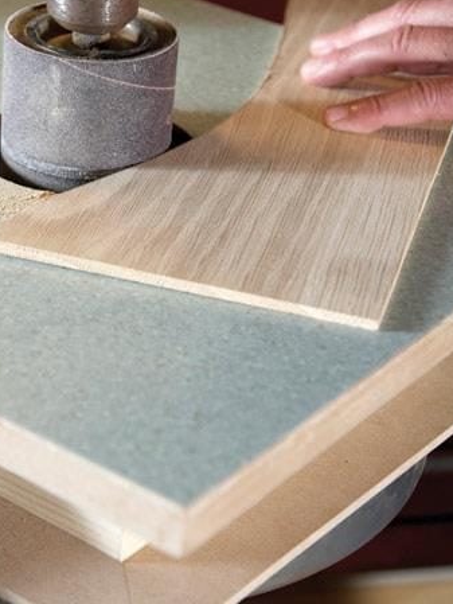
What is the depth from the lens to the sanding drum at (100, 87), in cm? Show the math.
Opposite edges: (43, 4), (43, 189)
Physical span across the view: about 8.0 cm
Span in the image = 189 - 4 = 185 px
Focal length: about 2080 px
Depth = focal length * physical span / span in the image = 2080 * 8.0 / 185 = 89.9 cm
